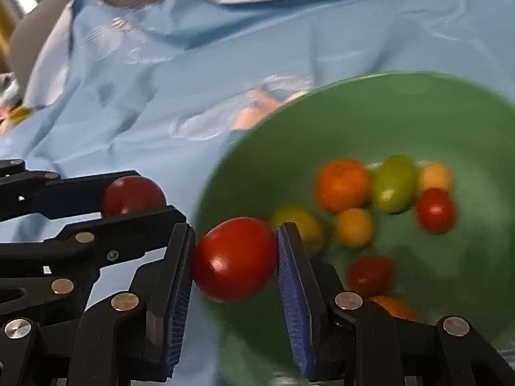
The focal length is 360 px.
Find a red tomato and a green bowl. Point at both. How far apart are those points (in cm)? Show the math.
Red tomato: pixel (235, 260), depth: about 10.6 cm
Green bowl: pixel (489, 268), depth: about 16.6 cm
Difference across the image: about 15.6 cm
Depth difference = 16.6 - 10.6 = 6.0 cm
Distance = sqrt(difference across the image^2 + depth difference^2) = sqrt(15.6^2 + 6.0^2) = 16.7 cm
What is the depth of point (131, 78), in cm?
60.3
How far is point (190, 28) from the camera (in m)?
0.594
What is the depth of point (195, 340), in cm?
19.4
